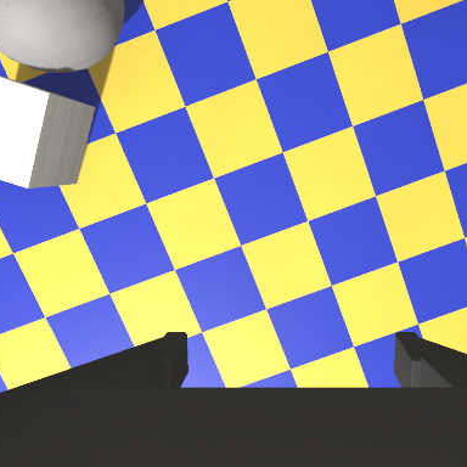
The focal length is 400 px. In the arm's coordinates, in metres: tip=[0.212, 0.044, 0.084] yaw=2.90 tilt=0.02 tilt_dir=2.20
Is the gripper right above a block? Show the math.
Block: at (32, 134)
Spot straight below the gripper: (288, 260)
Gap right in the picture ~ -0.117 m
Gap up in the picture ~ 0.069 m
Picture right, in the arm's axes = (cos(yaw), sin(yaw)) = (cos(2.90), sin(2.90)) = (-0.971, 0.239)
Picture up, in the arm's axes = (-sin(yaw), cos(yaw)) = (-0.239, -0.971)
Move = gap right * picture right + gap up * picture up = -0.117 * (-0.971, 0.239) + 0.069 * (-0.239, -0.971) = (0.097, -0.095) m
Target = tip + move = (0.212, 0.044) + (0.097, -0.095) = (0.309, -0.051) m
Length of the move = sqrt(0.097**2 + (-0.095)**2) = 0.136 m
Lined up (within 0.02 m)? 0.136 >= 0.02, so no
